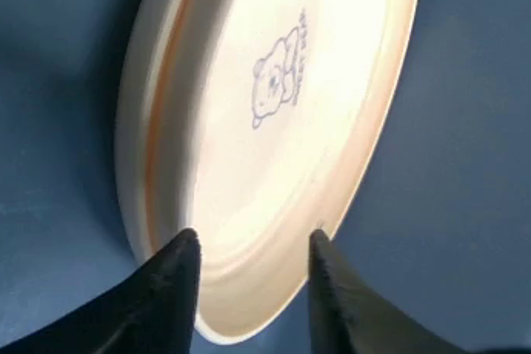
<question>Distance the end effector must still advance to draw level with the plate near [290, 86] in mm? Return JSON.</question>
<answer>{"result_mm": 109}</answer>
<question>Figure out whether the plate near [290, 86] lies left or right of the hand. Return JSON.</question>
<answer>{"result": "right"}</answer>
